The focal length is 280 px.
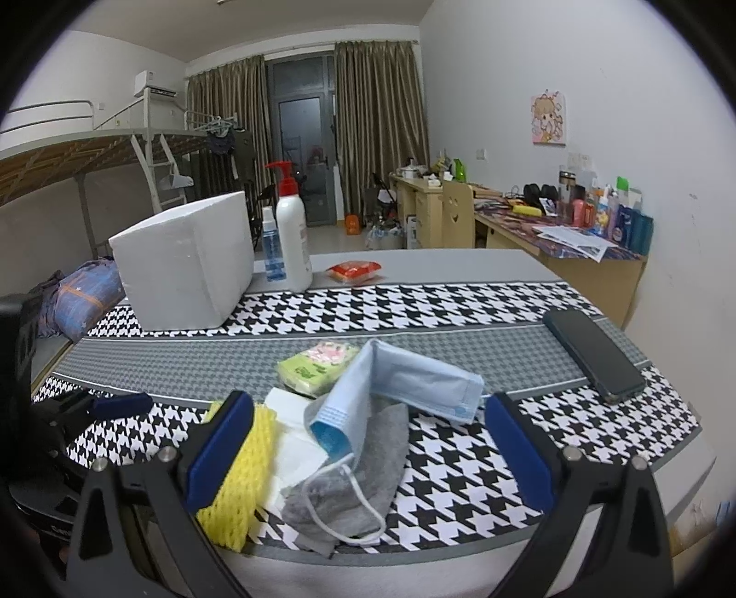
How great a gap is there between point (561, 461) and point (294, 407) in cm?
20.7

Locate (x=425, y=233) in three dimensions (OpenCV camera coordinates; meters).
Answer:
(0.403, -0.565, 1.921)

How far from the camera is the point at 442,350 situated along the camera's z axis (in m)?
0.294

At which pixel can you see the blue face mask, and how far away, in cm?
(405, 382), 20.2 cm

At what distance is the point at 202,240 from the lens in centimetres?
29.6

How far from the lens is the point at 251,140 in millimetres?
3026

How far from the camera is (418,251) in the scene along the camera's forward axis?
56.7 centimetres

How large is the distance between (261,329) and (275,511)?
239mm

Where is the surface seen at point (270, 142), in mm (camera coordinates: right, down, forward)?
(-1342, -2329, 3181)

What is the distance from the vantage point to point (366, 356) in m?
0.185

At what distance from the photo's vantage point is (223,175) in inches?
128.56

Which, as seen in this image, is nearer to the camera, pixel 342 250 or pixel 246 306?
pixel 246 306

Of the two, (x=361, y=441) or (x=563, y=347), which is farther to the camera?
(x=563, y=347)

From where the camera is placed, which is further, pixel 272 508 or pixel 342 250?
pixel 342 250

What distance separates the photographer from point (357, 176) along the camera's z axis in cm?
347.5

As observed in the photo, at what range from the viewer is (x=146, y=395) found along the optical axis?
170mm

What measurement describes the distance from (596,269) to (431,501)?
0.855m

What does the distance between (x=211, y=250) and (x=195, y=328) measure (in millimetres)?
115
